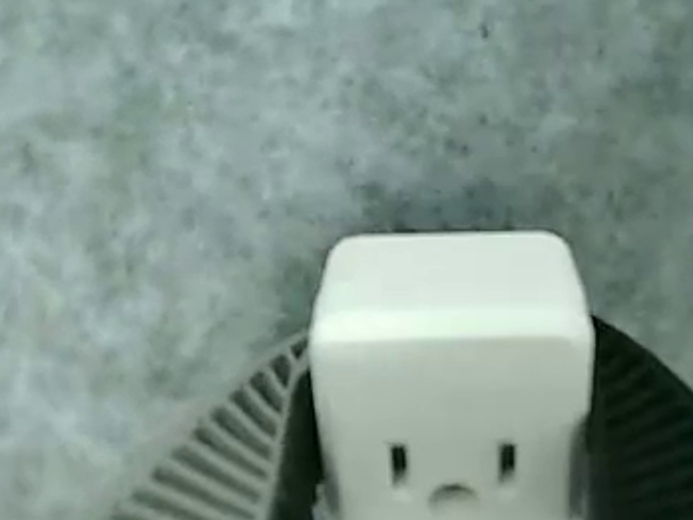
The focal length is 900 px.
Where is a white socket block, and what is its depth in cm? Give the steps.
Pixel: (453, 337)
Edge pixels: (323, 447), (580, 447)
Span in the image = 580 - 323 = 257 px
True span: about 2.8 cm
Depth = focal length * true span / span in the image = 900 * 2.8 / 257 = 9.8 cm
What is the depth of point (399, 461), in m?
0.103
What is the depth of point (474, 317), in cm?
9.4
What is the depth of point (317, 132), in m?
0.113
